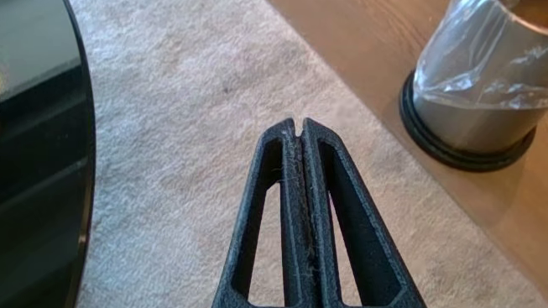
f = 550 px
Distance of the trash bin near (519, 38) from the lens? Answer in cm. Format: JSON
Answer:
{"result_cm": 65.5}
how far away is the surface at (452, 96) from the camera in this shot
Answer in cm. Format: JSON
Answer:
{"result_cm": 71.8}
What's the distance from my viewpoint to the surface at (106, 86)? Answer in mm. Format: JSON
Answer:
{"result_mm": 923}
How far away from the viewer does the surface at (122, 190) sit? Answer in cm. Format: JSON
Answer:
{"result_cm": 82.9}
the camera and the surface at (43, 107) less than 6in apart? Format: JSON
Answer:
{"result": false}
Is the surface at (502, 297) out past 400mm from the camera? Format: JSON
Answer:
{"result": true}
